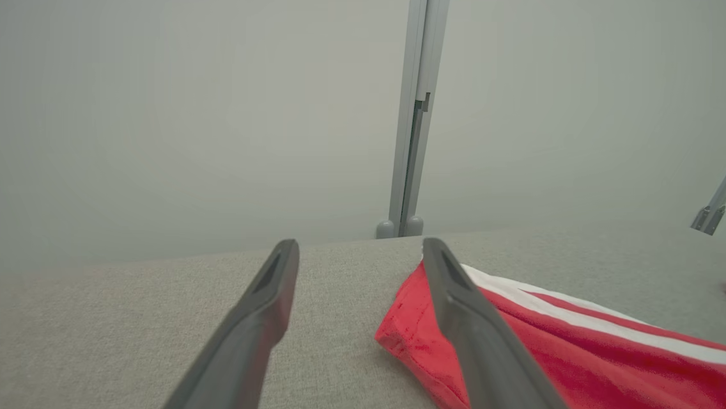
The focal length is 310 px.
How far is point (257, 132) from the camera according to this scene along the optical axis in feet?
1.821

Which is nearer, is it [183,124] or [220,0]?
[220,0]

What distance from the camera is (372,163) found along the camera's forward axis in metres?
0.630

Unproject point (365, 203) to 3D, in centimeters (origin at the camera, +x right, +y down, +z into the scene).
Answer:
(0.7, -0.1, 66.4)

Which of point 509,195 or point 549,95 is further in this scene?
point 509,195

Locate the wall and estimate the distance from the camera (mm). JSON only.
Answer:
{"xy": [152, 109], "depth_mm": 502}

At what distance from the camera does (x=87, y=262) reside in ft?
1.869

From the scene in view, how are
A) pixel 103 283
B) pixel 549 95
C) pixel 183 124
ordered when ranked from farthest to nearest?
pixel 549 95 → pixel 183 124 → pixel 103 283

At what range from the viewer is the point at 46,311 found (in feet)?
0.812

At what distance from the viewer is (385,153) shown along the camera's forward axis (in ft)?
2.058

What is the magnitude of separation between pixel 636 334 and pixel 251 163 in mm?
565

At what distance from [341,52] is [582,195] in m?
0.700

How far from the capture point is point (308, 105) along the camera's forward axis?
558mm

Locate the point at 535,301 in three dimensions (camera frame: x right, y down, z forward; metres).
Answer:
(0.142, 0.080, 0.248)

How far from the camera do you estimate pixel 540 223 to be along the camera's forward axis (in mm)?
803

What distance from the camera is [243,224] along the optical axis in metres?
0.616

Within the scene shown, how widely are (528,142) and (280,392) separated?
707 mm

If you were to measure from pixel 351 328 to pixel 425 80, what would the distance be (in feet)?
1.642
